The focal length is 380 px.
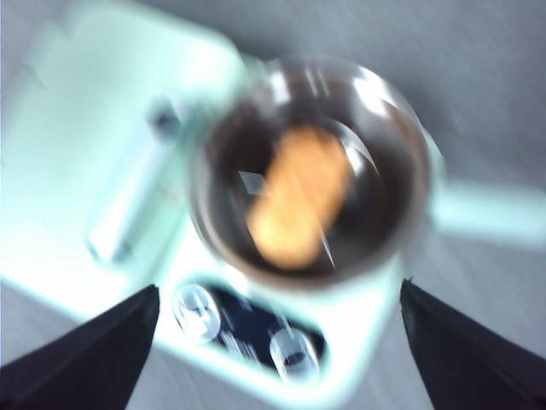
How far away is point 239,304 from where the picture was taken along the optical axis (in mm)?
320

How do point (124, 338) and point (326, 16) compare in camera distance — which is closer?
point (124, 338)

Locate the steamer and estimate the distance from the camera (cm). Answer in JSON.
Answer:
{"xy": [307, 179], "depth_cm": 24.5}

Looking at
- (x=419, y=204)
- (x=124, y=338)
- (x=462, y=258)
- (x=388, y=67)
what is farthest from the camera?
(x=388, y=67)

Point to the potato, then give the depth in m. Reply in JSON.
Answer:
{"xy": [298, 206], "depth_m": 0.244}

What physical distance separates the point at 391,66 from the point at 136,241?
29.4 centimetres

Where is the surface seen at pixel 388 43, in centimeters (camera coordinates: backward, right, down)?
(-39.2, 11.0, -16.3)

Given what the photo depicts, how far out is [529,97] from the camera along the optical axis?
37.5 centimetres

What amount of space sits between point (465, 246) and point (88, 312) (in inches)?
13.14

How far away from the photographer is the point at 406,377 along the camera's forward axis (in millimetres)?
359

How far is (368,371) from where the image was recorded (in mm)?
362

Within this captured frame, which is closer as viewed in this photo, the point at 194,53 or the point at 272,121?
the point at 272,121

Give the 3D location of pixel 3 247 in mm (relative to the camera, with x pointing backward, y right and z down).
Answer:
(-307, -220, 35)

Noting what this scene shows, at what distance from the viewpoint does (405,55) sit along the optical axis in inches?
15.33

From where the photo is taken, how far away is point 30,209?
30.7 centimetres

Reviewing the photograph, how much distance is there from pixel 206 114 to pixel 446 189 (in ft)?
0.777

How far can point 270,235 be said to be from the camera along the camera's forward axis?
0.247m

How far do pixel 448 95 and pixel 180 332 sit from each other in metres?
0.334

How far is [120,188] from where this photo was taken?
26.5 cm
